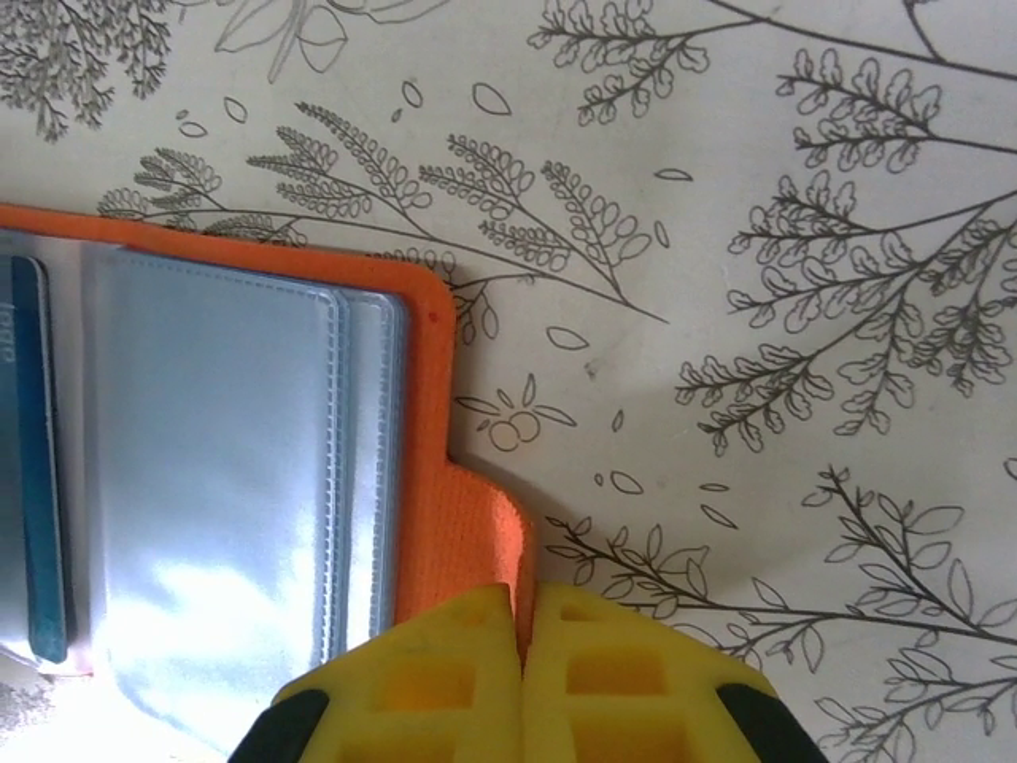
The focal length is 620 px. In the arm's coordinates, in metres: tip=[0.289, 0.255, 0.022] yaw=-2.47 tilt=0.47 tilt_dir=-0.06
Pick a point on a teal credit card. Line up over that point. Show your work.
Teal credit card: pixel (29, 507)
Where the gripper would land: (540, 590)
Error right in the picture ≈ -0.110 m
Error up in the picture ≈ 0.007 m
Picture right, in the arm's axes = (cos(yaw), sin(yaw)) = (cos(-2.47), sin(-2.47)) = (-0.783, -0.622)
Picture up, in the arm's axes = (-sin(yaw), cos(yaw)) = (0.622, -0.783)
Move = error right · picture right + error up · picture up = -0.110 · (-0.783, -0.622) + 0.007 · (0.622, -0.783) = (0.090, 0.063) m
Goal = tip + move = (0.289, 0.255) + (0.090, 0.063) = (0.379, 0.318) m
Length of the move = √(0.090² + 0.063²) = 0.110 m
Lined up already (within 0.02 m)? 0.110 ≥ 0.02, so no
